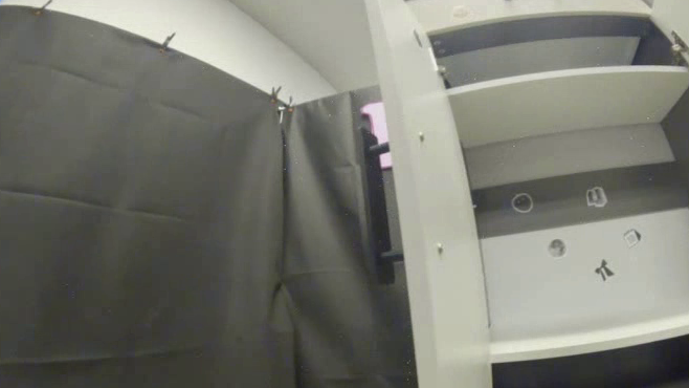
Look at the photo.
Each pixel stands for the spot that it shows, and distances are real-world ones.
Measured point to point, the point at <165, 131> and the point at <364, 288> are 89.1 cm apart.
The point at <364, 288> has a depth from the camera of 105.7 cm.
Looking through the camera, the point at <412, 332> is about 94.6 cm away.
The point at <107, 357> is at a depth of 58.7 cm.
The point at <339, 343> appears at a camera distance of 102.4 cm.
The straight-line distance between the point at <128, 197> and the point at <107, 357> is 48.7 cm.
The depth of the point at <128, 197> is 80.6 cm.
